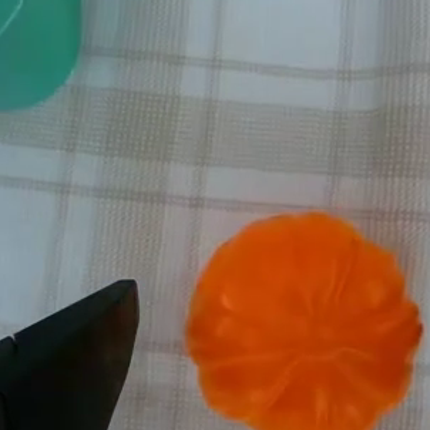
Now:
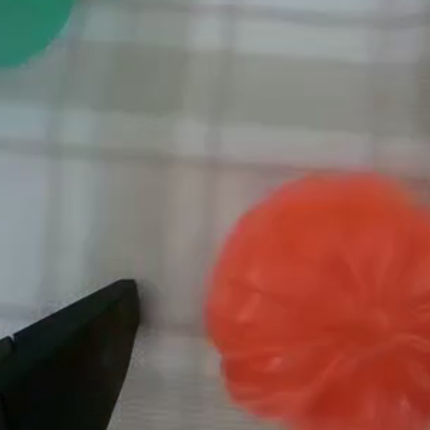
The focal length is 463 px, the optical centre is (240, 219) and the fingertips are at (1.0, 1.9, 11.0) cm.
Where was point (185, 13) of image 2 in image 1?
[175, 65]
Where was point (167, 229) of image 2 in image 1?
[156, 257]
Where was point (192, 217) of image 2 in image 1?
[178, 245]
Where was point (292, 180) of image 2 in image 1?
[265, 212]
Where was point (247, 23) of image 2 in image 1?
[229, 75]
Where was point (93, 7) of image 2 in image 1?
[93, 58]
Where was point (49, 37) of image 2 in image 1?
[55, 85]
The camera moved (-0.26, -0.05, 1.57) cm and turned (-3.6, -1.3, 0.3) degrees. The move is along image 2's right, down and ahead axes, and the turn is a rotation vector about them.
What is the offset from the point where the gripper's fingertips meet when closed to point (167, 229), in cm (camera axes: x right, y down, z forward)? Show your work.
In image 1: (156, 257)
Lens distortion: small
With the camera's turn undone = (156, 257) rotated by (3.6, 1.3, -0.3) degrees = (167, 228)
Shift in y = 228 - 229 = -1 px, too small to triangulate
Estimated depth ≈ 10.6 cm
Right of the camera = (x - centre x) × depth / focal length = (167 - 240) × 10.6 / 463 = -1.7 cm
Down from the camera = (y - centre y) × depth / focal length = (229 - 219) × 10.6 / 463 = 0.2 cm
Offset = (right, down, depth) - fingertips = (-1.7, 0.2, 10.6) - (1.0, 1.9, 11.0) = (-2.7, -1.7, -0.4) cm
Between the fingers? maybe
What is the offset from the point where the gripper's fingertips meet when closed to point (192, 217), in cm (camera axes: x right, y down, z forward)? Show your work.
In image 1: (178, 245)
Lens distortion: small
With the camera's turn undone = (178, 245) rotated by (3.6, 1.3, -0.3) degrees = (189, 216)
Shift in x = 189 - 192 = -3 px, too small to triangulate
Estimated depth ≈ 10.6 cm
Right of the camera = (x - centre x) × depth / focal length = (192 - 240) × 10.6 / 463 = -1.1 cm
Down from the camera = (y - centre y) × depth / focal length = (217 - 219) × 10.6 / 463 = 0.0 cm
Offset = (right, down, depth) - fingertips = (-1.1, 0.0, 10.6) - (1.0, 1.9, 11.0) = (-2.1, -1.9, -0.4) cm
Between the fingers? no
